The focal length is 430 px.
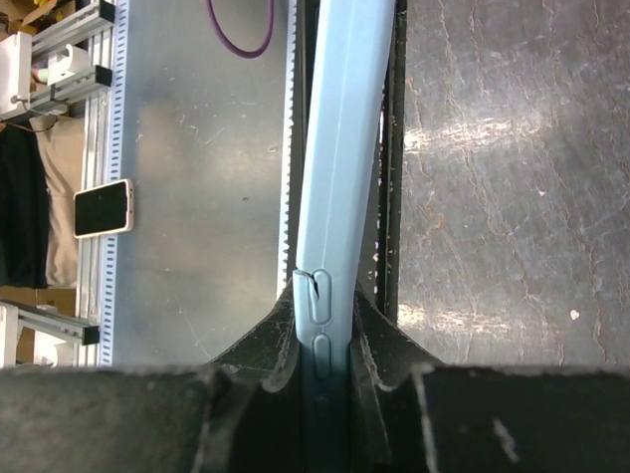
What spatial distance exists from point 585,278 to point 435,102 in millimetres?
199

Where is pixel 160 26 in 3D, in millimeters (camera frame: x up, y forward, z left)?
(315, 648, 230)

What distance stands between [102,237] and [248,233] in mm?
336

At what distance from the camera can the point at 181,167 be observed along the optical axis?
607 millimetres

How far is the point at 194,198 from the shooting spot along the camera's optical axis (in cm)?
58.7

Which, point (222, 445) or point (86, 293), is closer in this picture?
point (222, 445)

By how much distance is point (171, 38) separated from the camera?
2.073ft

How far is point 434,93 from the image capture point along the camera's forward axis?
0.395 m

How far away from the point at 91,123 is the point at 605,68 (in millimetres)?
760

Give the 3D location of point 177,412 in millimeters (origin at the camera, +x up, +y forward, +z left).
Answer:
(-14, 33, 10)

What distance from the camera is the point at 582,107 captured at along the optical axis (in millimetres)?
323

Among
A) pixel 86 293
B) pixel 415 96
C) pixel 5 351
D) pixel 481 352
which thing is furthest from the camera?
pixel 5 351

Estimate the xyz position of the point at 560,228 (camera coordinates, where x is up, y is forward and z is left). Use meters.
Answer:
(0.006, 0.329, -0.195)

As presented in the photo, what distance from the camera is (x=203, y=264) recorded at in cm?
57.2

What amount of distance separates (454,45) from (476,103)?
0.197ft

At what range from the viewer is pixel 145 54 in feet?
2.194

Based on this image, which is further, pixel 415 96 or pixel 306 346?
pixel 415 96

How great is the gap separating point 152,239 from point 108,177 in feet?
0.530

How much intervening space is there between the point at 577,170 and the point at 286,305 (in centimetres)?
30.6

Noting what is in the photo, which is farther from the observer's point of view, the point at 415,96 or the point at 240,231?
the point at 240,231

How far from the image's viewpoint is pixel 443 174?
1.273 ft

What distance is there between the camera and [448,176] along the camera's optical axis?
38.5 centimetres

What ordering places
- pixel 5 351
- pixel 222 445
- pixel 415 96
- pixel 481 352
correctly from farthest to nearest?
pixel 5 351, pixel 415 96, pixel 481 352, pixel 222 445
